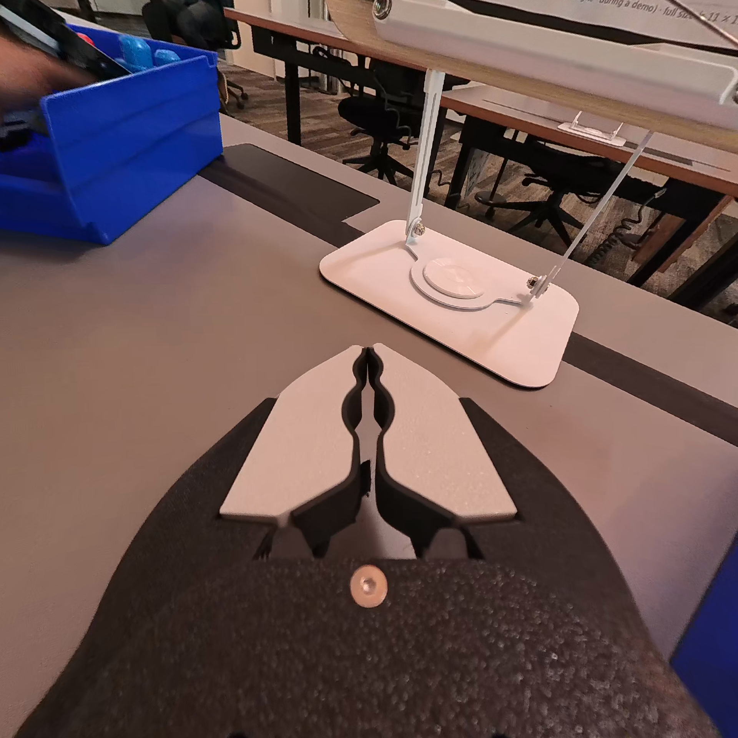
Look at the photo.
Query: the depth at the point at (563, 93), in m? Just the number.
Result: 0.169
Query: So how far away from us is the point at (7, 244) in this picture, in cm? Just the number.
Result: 25.4
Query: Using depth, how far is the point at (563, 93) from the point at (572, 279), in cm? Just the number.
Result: 22.2
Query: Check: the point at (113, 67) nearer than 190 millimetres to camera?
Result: no
